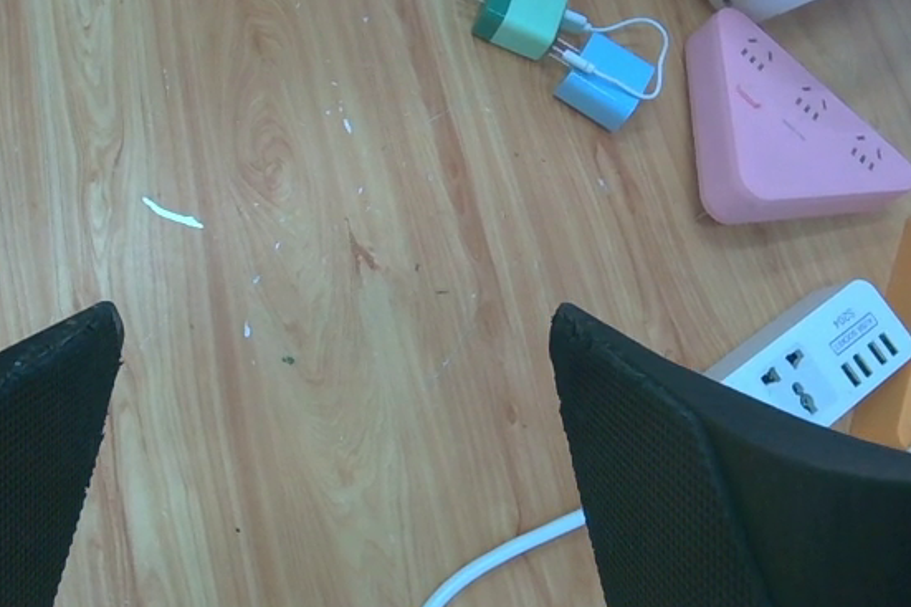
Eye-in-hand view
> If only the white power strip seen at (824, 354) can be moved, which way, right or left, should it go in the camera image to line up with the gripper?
left
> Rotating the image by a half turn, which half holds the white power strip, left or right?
left
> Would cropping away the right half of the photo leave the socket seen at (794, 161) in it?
no
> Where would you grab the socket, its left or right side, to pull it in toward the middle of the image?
left
